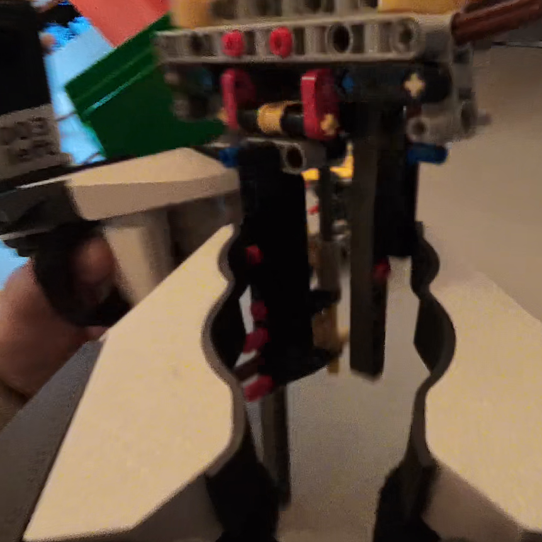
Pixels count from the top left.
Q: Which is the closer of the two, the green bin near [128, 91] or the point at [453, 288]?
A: the point at [453, 288]
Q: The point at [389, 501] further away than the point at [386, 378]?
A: no
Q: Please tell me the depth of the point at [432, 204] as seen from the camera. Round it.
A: 34 centimetres
